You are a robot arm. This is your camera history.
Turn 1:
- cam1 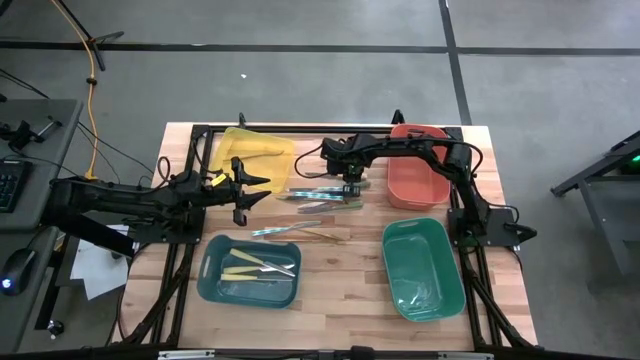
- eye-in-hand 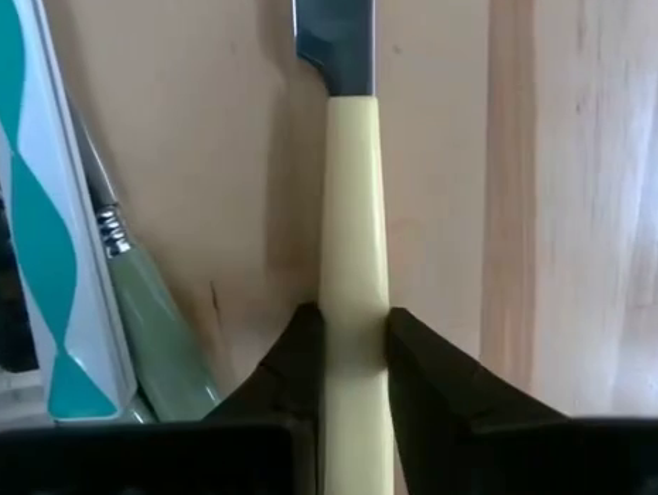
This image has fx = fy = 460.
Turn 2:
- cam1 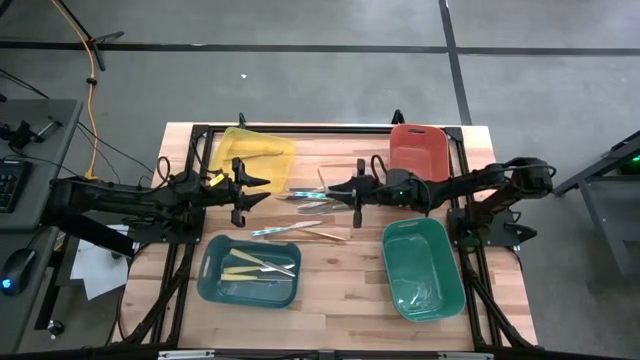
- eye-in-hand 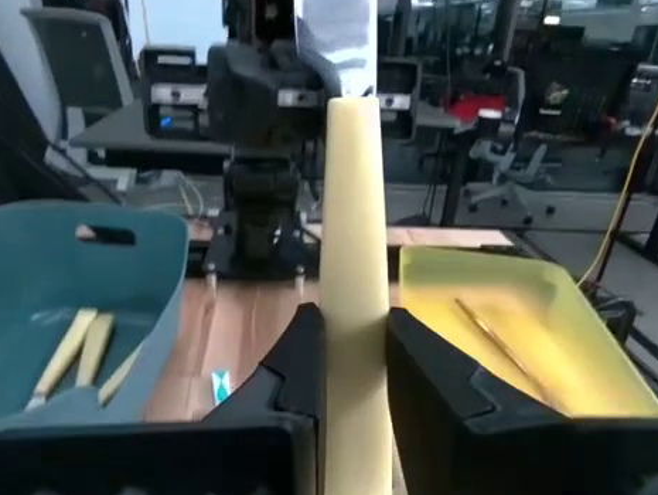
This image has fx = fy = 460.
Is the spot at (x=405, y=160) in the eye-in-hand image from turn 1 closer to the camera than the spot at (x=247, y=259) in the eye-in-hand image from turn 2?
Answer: yes
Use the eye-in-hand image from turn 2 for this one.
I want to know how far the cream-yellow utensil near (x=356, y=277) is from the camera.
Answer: 10.1 cm
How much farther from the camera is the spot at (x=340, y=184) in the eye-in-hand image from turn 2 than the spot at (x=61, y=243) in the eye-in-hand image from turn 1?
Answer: 3.3 cm
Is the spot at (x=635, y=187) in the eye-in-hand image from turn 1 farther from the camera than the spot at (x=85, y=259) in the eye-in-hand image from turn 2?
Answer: no
